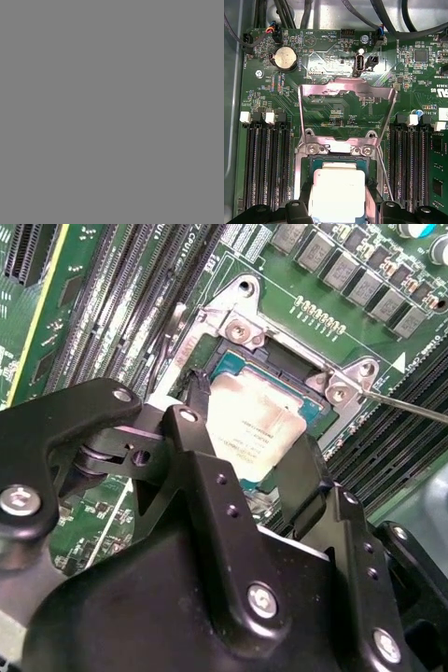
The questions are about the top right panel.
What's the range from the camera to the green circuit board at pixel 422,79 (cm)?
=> About 17.2cm.
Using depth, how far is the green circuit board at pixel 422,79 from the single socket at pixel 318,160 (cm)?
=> About 11.9cm.
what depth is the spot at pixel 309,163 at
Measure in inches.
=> About 6.3in.
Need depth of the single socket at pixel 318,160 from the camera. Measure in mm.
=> About 156mm.
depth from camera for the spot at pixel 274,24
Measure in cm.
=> About 15.2cm.
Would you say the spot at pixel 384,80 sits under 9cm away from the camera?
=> Nope.
